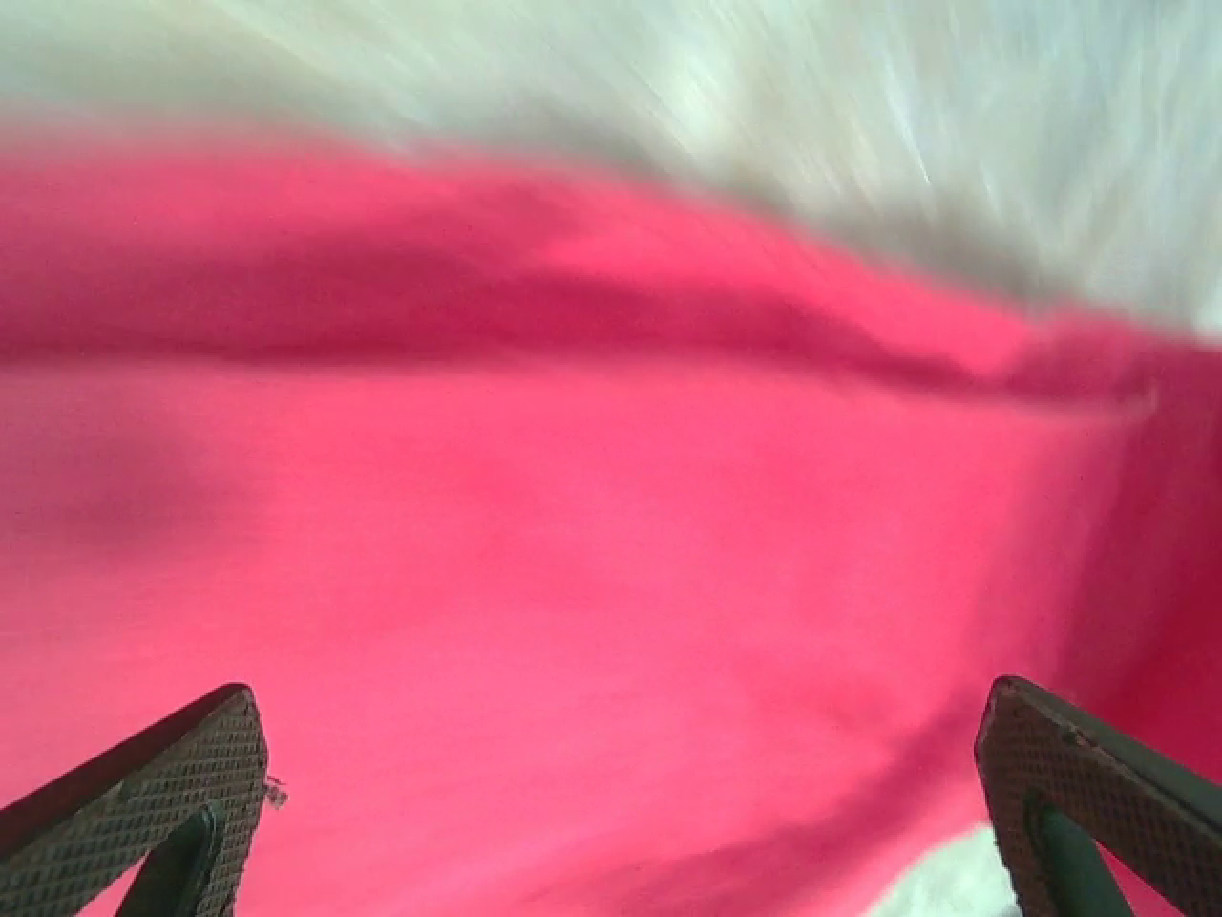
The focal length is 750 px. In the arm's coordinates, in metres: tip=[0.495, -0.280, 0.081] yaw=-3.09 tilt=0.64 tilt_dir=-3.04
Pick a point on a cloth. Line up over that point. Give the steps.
Cloth: pixel (621, 530)
Going straight down, the gripper lands at: (399, 507)
Gap right in the picture ≈ 0.054 m
Gap up in the picture ≈ -0.023 m
Picture right, in the arm's axes = (cos(yaw), sin(yaw)) = (cos(-3.09), sin(-3.09)) = (-0.999, -0.052)
Picture up, in the arm's axes = (-sin(yaw), cos(yaw)) = (0.052, -0.999)
Move = gap right × picture right + gap up × picture up = 0.054 × (-0.999, -0.052) + (-0.023) × (0.052, -0.999) = (-0.055, 0.020) m
Target = tip + move = (0.495, -0.280) + (-0.055, 0.020) = (0.440, -0.260) m
Length of the move = √((-0.055)² + 0.020²) = 0.059 m
Lined up before moving (within 0.02 m)? 0.059 ≥ 0.02, so no
